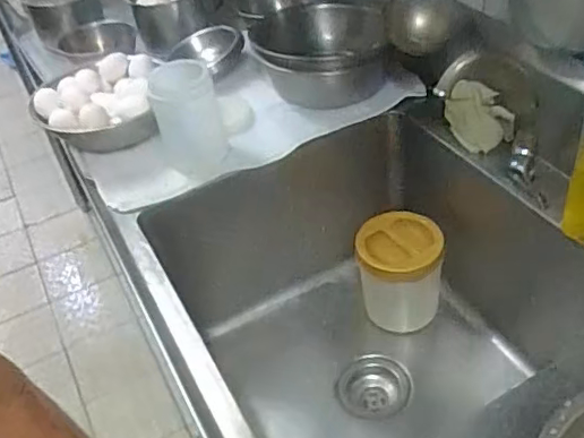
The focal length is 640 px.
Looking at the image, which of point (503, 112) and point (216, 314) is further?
point (216, 314)

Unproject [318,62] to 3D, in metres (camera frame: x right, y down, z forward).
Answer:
(0.042, -0.243, 0.992)

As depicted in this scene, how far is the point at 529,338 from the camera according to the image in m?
1.096

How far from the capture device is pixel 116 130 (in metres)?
1.003

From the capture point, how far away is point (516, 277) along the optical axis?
1.089m

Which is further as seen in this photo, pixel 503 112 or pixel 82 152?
pixel 82 152

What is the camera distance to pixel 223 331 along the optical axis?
3.722 feet

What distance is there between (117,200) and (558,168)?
2.132 feet

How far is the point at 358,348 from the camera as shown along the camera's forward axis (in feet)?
3.651

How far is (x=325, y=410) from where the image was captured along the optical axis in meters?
1.010

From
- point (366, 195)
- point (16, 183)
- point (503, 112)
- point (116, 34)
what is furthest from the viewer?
point (16, 183)

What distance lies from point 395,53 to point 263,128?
24.8 cm

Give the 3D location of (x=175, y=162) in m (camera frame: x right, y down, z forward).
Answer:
(-0.175, -0.087, 0.992)

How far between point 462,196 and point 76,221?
1673 mm

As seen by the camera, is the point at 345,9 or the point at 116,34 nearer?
the point at 345,9

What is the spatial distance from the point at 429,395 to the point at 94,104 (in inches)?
27.99

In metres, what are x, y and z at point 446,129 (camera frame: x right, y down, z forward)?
(0.245, -0.141, 0.998)

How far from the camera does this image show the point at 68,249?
2.255 meters

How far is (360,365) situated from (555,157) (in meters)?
0.458

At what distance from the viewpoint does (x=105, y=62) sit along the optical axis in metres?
1.116

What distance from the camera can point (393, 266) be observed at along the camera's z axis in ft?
3.339

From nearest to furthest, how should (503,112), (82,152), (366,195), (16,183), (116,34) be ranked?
1. (503,112)
2. (82,152)
3. (366,195)
4. (116,34)
5. (16,183)

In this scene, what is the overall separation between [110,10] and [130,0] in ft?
0.249
